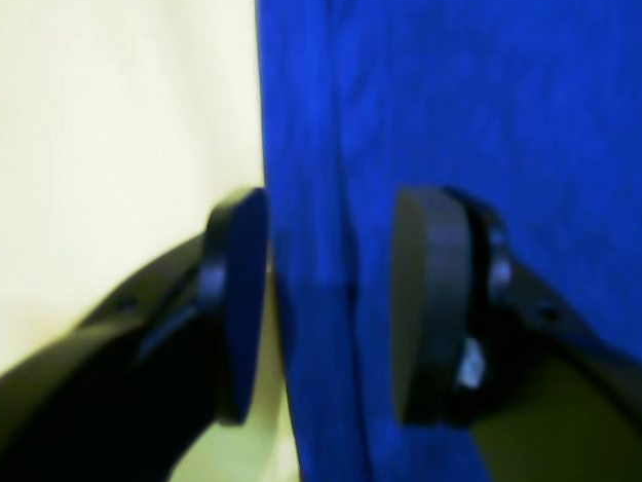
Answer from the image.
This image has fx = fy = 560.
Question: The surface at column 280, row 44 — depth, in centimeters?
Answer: Estimated at 17.2 cm.

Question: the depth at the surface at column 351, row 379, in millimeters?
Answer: About 172 mm.

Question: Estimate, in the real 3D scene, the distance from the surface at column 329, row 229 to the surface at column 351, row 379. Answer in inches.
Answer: Best guess: 1.9 in.

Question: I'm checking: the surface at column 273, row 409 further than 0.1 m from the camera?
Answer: yes

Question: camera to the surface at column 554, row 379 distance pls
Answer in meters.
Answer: The camera is 0.074 m from the surface at column 554, row 379.

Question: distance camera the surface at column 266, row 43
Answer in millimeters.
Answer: The camera is 171 mm from the surface at column 266, row 43.

